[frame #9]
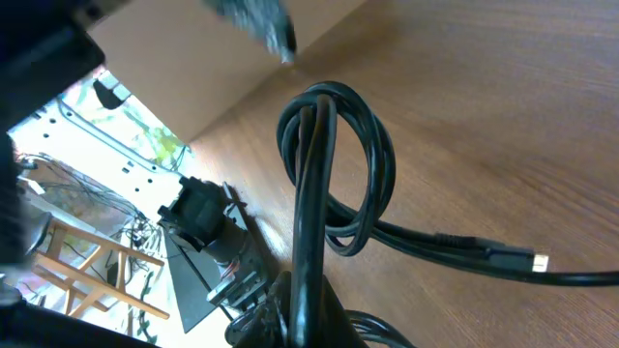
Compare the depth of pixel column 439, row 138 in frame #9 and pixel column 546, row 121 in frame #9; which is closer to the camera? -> Pixel column 546, row 121 in frame #9
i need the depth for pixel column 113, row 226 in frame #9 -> About 94 inches
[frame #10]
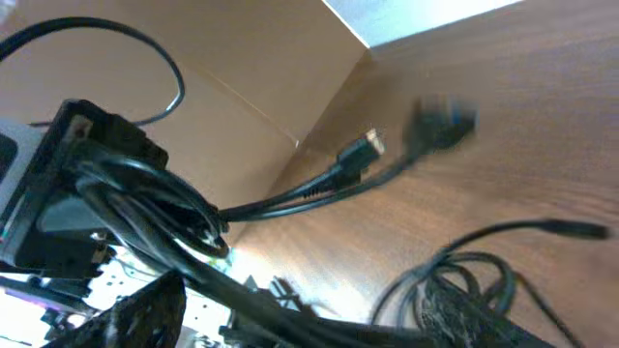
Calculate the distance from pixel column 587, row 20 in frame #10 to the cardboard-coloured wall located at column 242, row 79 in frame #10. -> About 30 inches
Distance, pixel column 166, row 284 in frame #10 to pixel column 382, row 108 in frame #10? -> About 30 inches
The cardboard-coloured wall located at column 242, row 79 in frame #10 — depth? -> About 37 inches
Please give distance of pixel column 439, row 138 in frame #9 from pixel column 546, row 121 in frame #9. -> About 5 inches
